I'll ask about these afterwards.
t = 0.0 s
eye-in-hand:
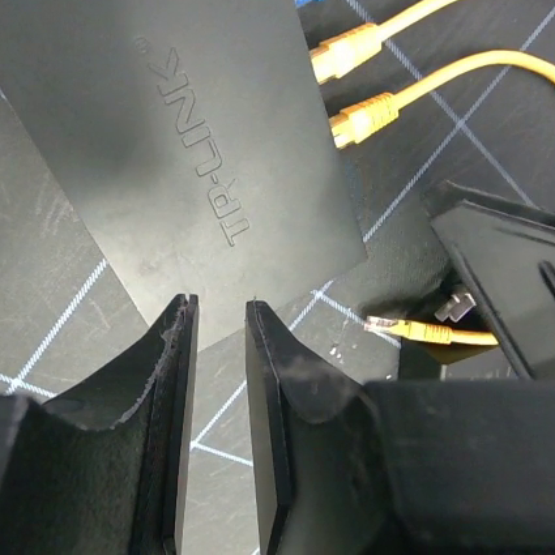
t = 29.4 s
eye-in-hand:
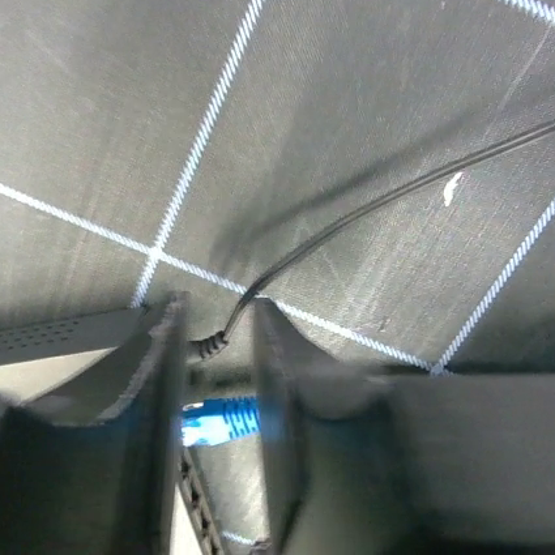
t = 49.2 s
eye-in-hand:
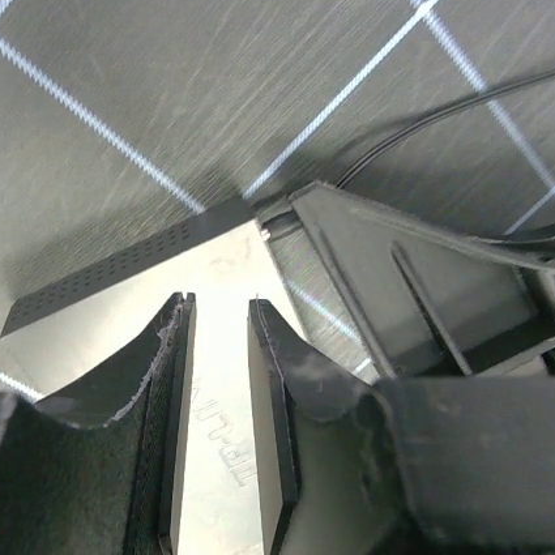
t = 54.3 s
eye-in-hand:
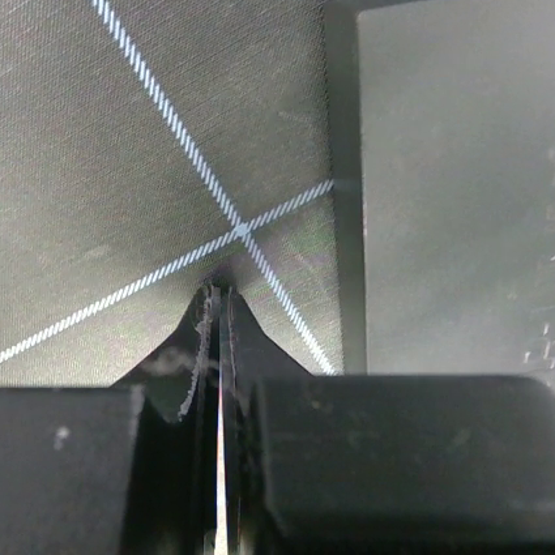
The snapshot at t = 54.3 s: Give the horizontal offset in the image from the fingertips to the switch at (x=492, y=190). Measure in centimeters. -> right by 6.3
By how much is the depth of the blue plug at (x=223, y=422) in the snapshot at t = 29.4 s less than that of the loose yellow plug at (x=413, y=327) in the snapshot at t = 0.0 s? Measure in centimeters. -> 9.6
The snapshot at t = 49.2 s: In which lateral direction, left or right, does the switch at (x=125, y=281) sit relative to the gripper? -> left
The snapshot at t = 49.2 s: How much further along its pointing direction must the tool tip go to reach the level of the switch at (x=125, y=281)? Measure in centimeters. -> 2.4
